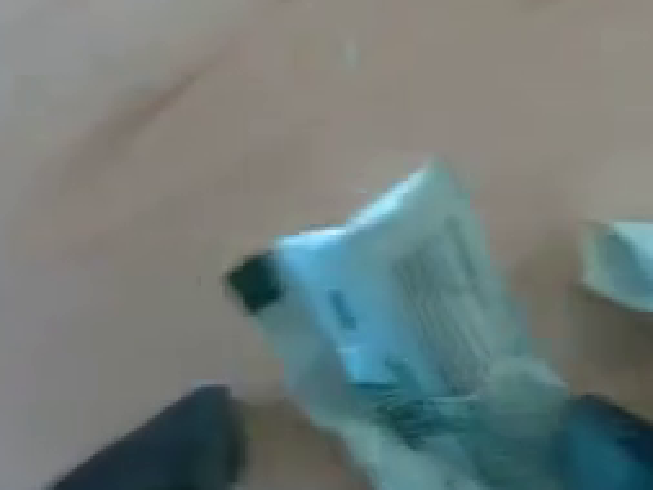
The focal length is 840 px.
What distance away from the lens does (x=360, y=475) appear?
9.7 centimetres

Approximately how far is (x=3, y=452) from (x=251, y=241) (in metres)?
0.038

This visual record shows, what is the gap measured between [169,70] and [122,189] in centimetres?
1.4

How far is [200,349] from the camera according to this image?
97 mm

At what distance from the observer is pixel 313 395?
0.313 feet

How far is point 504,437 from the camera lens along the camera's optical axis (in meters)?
0.097

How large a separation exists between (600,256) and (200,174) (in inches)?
1.85

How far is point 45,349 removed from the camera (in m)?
0.096

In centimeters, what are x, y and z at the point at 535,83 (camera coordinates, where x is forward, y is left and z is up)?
(9.7, -2.4, 1.8)

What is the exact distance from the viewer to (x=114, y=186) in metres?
0.096

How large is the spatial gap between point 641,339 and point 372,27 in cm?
4.8

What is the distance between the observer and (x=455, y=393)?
9.5 centimetres

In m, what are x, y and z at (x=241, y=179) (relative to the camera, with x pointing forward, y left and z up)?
(0.097, 0.010, 0.007)

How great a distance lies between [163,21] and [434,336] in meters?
0.047

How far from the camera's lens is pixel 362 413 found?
0.095m

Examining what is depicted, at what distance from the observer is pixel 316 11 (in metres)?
0.096

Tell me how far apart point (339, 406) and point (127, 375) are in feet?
0.082

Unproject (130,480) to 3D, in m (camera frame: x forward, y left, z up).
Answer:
(0.077, 0.018, -0.022)
